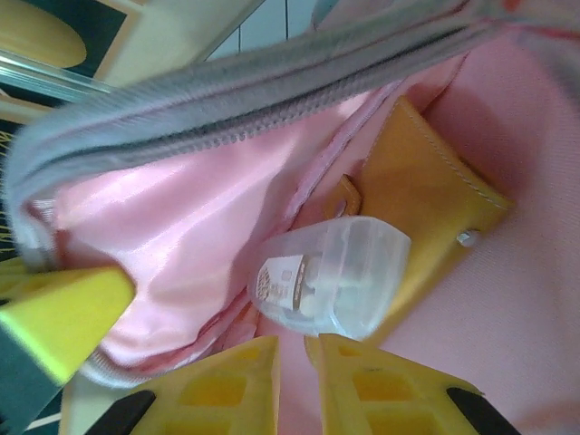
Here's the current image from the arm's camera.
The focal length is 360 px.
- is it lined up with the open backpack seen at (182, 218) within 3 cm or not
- No.
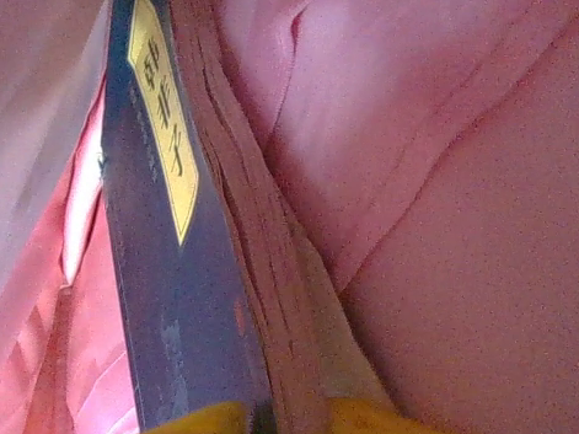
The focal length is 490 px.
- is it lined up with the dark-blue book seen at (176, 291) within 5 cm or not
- Yes.
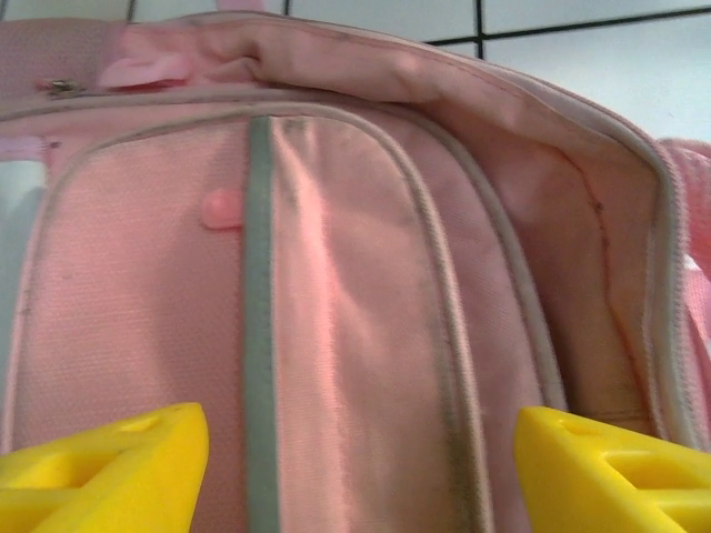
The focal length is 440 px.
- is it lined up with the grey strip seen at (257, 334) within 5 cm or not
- Yes.
